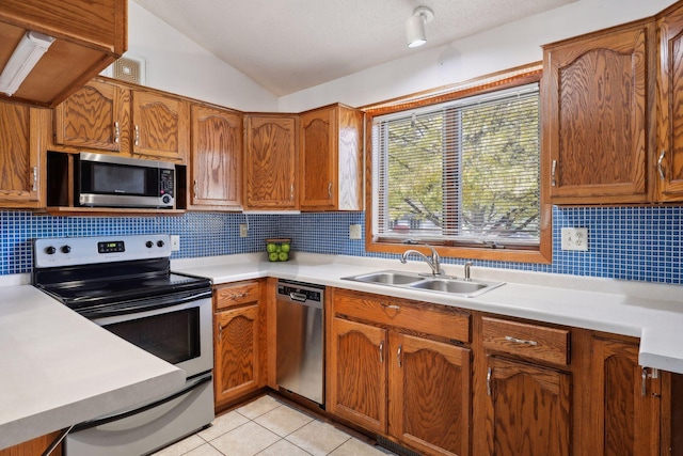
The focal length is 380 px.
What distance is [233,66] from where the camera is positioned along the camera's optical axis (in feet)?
10.1

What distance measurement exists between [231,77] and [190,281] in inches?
68.2

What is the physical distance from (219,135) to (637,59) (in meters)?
2.38

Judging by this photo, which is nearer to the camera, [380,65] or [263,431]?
[263,431]

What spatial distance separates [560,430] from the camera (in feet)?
4.92

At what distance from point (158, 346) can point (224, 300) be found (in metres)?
0.46

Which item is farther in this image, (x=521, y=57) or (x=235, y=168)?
(x=235, y=168)

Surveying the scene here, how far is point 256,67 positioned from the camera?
3.05 metres

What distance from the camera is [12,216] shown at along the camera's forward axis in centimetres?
212

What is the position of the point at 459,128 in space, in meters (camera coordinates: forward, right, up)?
(2.46, 0.76, 0.64)

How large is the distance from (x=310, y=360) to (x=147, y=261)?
127cm

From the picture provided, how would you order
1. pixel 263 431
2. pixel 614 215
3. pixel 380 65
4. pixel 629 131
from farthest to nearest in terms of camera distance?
pixel 380 65
pixel 263 431
pixel 614 215
pixel 629 131

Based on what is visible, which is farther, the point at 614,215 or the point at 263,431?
the point at 263,431

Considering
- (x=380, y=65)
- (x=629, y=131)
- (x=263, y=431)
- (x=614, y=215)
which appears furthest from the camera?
(x=380, y=65)

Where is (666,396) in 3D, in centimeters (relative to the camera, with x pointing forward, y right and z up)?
(124, 105, -54)

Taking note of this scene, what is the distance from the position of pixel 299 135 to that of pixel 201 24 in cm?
99

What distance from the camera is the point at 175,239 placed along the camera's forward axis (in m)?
2.77

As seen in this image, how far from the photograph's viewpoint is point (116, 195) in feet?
7.09

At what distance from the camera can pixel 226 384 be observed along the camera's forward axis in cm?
246

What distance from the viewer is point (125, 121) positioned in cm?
225

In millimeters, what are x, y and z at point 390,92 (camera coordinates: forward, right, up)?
(2688, 341, 951)

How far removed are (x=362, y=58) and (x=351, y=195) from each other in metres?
0.97

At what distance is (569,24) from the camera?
1.95m
